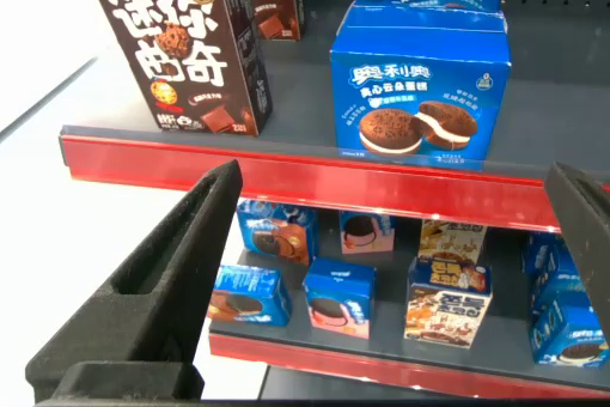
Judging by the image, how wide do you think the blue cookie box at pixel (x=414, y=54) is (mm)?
Approximately 110 millimetres.

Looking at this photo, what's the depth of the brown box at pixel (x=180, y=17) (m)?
Approximately 0.273 metres.

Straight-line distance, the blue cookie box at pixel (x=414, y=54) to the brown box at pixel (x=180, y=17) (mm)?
Approximately 166 millimetres.

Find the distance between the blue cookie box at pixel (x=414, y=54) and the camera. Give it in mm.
Approximately 245 millimetres.

